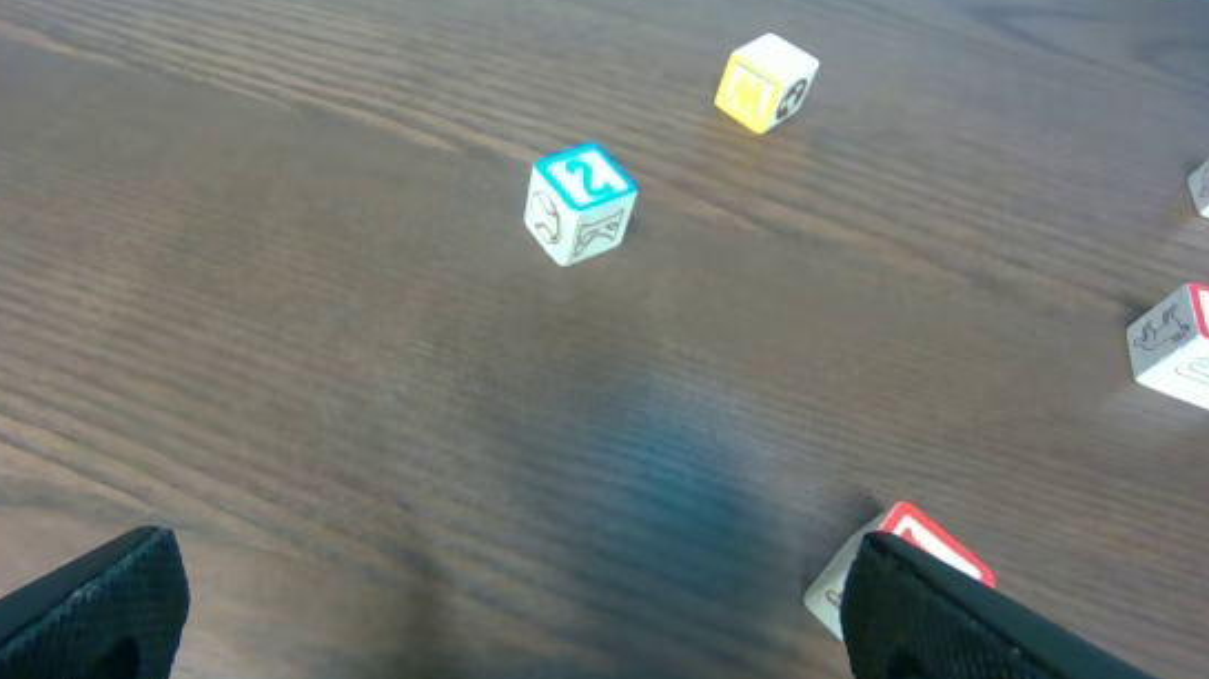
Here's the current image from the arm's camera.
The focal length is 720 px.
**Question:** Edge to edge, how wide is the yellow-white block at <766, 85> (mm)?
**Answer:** Something like 41mm.

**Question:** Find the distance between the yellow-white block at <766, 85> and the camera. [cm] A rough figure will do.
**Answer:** 33cm or so.

